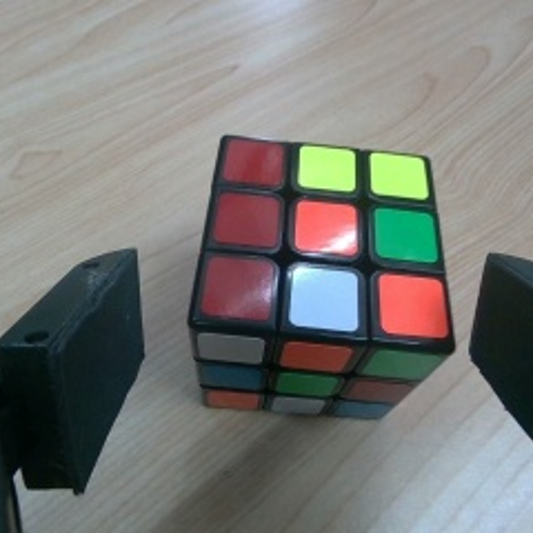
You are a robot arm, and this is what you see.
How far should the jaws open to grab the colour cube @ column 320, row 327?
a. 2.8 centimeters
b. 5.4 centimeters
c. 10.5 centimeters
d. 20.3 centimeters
b
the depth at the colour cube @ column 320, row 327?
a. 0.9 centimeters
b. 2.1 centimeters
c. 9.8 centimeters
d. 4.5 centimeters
c
